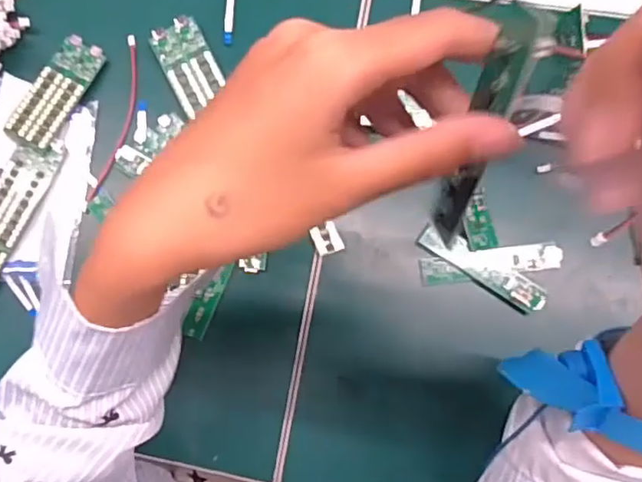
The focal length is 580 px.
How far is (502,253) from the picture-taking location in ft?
1.345

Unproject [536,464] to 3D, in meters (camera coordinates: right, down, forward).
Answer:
(0.094, 0.104, 0.287)

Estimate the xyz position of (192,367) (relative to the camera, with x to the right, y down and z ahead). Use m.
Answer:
(-0.097, 0.093, 0.412)

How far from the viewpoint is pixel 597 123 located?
0.150 meters

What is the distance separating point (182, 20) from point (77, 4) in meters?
0.085

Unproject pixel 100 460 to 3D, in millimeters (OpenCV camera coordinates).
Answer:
(-111, 111, 268)

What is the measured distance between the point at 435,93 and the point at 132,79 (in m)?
0.263

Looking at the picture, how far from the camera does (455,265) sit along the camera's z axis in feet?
1.335

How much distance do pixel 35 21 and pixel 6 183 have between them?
12.5cm

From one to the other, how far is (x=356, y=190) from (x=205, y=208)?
48 mm

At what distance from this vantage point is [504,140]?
191 mm

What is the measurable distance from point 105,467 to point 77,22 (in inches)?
12.56

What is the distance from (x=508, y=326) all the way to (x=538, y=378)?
145 millimetres

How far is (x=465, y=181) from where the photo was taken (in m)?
0.218

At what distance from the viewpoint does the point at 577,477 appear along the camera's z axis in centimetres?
27.1

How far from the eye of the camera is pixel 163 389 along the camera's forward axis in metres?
0.306

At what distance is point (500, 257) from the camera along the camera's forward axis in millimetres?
410

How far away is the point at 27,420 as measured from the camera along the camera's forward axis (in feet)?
0.866
